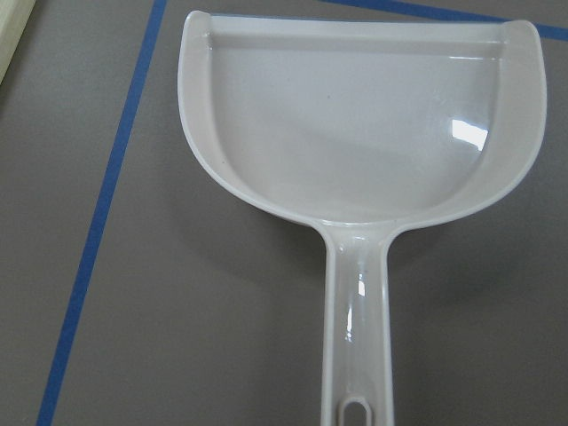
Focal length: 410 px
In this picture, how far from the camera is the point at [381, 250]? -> The distance from the camera to the point at [381, 250] is 9.1 inches.
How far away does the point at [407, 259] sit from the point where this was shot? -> In camera coordinates, the point at [407, 259] has a depth of 10.7 inches.
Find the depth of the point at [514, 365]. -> Along the camera's viewing axis, the point at [514, 365] is 10.1 inches out.
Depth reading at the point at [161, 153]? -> The estimated depth of the point at [161, 153] from the camera is 11.6 inches.
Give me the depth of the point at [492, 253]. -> Measured from the camera, the point at [492, 253] is 10.7 inches away.
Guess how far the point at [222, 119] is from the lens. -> Looking through the camera, the point at [222, 119] is about 11.6 inches away.
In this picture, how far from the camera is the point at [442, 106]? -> Along the camera's viewing axis, the point at [442, 106] is 11.3 inches out.
